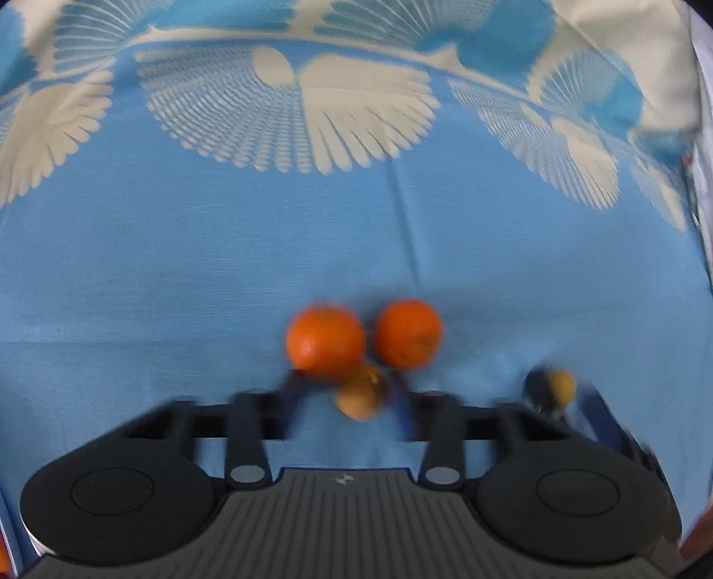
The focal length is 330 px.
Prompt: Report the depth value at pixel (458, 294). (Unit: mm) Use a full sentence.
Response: Pixel (458, 294) lies at roughly 195 mm from the camera.

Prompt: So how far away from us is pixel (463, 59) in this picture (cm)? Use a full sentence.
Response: The depth of pixel (463, 59) is 25.7 cm.

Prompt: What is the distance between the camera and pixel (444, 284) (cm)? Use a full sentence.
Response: In camera coordinates, pixel (444, 284) has a depth of 19.6 cm.

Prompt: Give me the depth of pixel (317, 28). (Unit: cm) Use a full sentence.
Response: Pixel (317, 28) lies at roughly 20.1 cm from the camera.

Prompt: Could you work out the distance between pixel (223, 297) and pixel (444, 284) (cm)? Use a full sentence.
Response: The segment joining pixel (223, 297) and pixel (444, 284) has a length of 12.8 cm.

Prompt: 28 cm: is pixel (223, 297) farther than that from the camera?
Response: nope

